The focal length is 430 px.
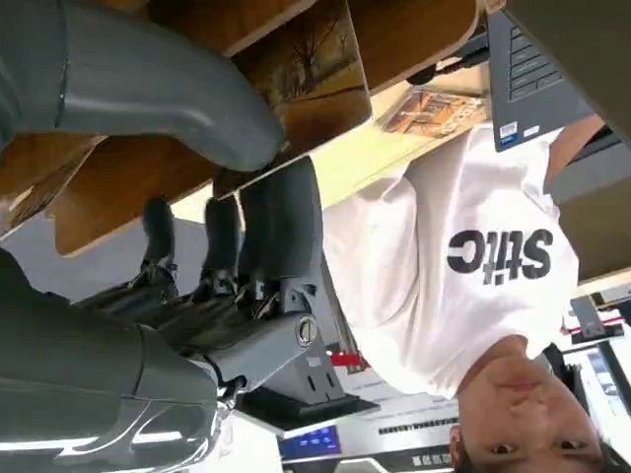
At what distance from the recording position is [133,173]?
0.587 ft

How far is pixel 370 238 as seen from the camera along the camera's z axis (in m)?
0.543

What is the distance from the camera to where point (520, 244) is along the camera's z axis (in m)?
0.608

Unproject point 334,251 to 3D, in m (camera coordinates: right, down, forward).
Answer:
(0.024, 0.021, 0.578)

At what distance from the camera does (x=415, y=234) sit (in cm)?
56.3

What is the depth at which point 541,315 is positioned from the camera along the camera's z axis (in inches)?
24.28

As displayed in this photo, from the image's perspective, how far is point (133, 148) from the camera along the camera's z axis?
7.17 inches

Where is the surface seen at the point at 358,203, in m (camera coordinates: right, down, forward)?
(0.051, -0.041, 0.536)

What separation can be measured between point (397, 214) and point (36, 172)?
0.446 meters

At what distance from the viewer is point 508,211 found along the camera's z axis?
599 millimetres

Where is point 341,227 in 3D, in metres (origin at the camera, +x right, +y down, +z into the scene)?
(0.032, -0.012, 0.559)

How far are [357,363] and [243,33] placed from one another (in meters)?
1.707

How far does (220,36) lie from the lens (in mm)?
129

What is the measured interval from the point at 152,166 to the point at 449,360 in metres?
0.510

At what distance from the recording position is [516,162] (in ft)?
1.967
